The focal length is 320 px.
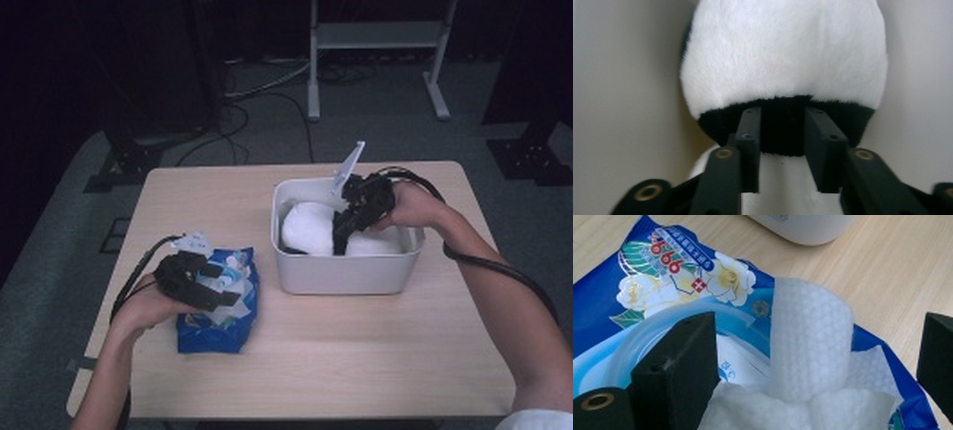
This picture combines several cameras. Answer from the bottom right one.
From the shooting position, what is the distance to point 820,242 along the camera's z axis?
0.709ft

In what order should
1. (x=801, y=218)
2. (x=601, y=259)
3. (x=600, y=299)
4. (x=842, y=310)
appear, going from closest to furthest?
(x=842, y=310) < (x=600, y=299) < (x=801, y=218) < (x=601, y=259)

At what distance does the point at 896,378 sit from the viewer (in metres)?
0.143

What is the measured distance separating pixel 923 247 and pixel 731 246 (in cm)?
14.5

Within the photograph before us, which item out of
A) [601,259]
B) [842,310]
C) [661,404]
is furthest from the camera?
[601,259]

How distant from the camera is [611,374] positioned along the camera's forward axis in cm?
13.4

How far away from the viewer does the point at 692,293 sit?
0.513 ft

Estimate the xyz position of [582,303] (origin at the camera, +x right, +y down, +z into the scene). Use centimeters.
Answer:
(-7.8, -0.8, 14.4)

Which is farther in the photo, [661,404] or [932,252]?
[932,252]

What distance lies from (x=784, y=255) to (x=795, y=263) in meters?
0.011

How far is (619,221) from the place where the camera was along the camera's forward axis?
228mm

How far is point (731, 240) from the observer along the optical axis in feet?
0.741

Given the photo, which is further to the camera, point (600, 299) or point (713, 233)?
point (713, 233)

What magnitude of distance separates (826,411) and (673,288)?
3.92 inches

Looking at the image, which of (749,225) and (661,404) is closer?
(661,404)

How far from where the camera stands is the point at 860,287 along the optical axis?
21.6cm

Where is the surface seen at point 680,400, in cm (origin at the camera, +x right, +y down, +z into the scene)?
(-1.8, 1.7, 7.4)

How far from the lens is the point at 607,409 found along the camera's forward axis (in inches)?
2.55

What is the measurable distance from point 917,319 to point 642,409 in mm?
192

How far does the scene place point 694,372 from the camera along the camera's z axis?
8.3cm

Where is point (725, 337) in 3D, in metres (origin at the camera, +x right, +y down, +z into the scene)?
(-0.017, 0.007, 0.151)

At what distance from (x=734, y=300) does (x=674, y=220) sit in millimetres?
108

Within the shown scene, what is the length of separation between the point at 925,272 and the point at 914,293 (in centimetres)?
2.1
